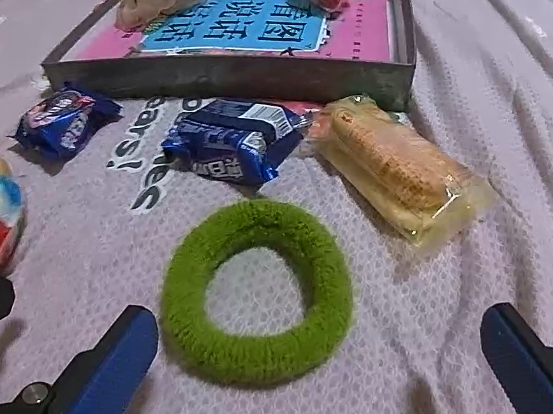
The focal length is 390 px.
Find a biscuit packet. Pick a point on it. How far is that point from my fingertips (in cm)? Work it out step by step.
Where the fingertips would meet: at (325, 302), depth ≈ 12.9 cm
Biscuit packet: at (426, 193), depth ≈ 17.0 cm
Ahead = object depth − fingertip depth = 17.0 − 12.9 = 4.1 cm
Right of the fingertips ≈ 4.5 cm
Down from the fingertips ≈ -3.7 cm
Straight-line distance = √(ahead² + right² + down²) = √(4.1² + 4.5² + (-3.7)²) = 7.1 cm
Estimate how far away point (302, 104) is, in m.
0.26
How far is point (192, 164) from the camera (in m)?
0.20
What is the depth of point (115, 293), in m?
0.15
